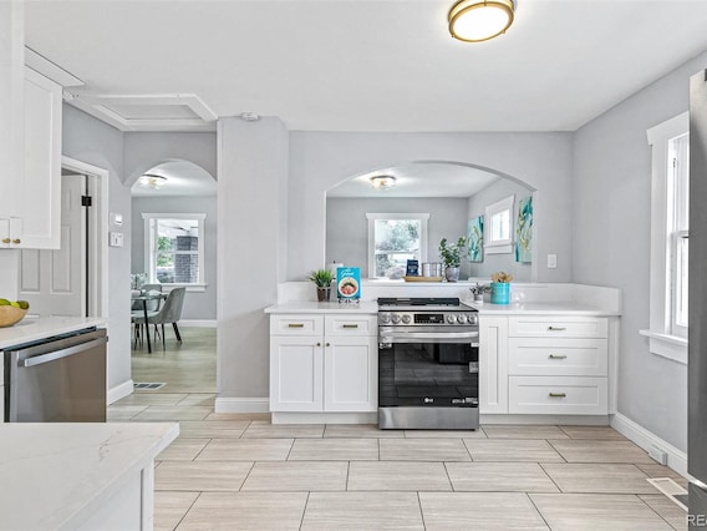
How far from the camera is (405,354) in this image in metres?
3.25

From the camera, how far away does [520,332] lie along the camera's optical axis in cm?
327

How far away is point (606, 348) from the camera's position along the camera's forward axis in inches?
127

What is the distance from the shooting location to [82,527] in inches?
26.9

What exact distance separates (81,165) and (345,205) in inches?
203

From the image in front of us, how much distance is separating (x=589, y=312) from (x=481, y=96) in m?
1.74

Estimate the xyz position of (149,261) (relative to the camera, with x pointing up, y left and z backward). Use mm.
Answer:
(83, 3822, -8580)

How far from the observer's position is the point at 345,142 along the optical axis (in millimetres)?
4020

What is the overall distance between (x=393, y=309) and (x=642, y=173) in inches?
75.7

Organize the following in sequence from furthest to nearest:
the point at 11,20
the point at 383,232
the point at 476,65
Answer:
the point at 383,232
the point at 476,65
the point at 11,20

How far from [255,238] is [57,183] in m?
1.36

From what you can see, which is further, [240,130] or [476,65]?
[240,130]

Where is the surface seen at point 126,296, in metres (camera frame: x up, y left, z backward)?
(-0.28, 2.09, -4.21)

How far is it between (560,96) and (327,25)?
5.91ft

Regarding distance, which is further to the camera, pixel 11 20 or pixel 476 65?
pixel 476 65

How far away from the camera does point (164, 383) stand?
4.54 metres

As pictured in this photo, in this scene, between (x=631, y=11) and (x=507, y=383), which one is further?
(x=507, y=383)

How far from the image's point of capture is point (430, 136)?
13.1ft

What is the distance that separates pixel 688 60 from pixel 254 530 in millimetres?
3385

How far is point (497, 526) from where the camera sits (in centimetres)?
205

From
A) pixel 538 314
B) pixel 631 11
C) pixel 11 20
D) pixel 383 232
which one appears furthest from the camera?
pixel 383 232

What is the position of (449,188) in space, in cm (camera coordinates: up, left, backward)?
(126, -159, -735)

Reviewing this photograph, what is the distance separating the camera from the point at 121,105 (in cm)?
345
